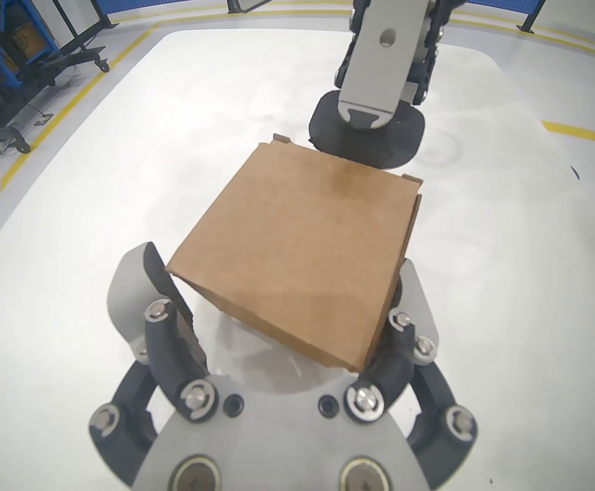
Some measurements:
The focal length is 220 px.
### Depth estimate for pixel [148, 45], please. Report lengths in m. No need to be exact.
roughly 1.87 m

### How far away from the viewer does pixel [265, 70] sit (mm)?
roughly 308 mm

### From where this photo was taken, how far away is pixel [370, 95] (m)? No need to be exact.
roughly 0.07 m

